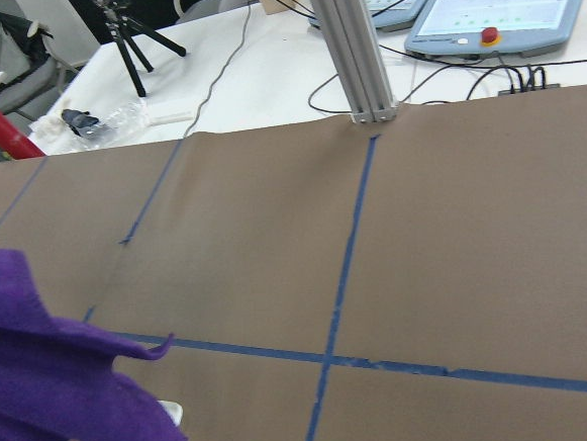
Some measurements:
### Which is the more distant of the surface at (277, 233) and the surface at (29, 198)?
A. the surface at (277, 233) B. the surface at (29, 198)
B.

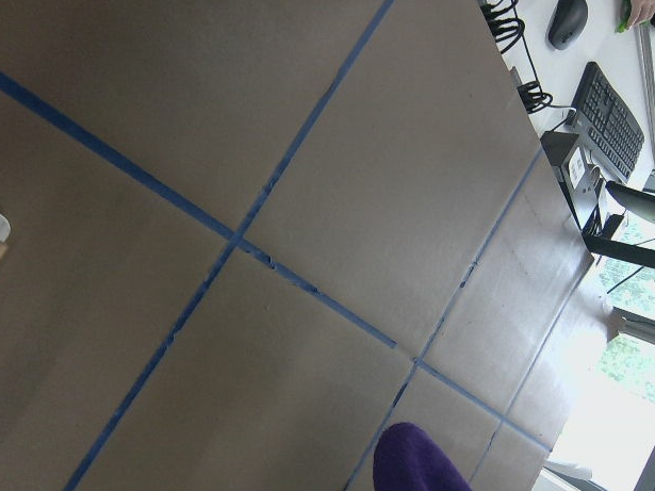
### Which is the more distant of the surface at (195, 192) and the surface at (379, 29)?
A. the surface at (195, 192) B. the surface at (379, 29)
B.

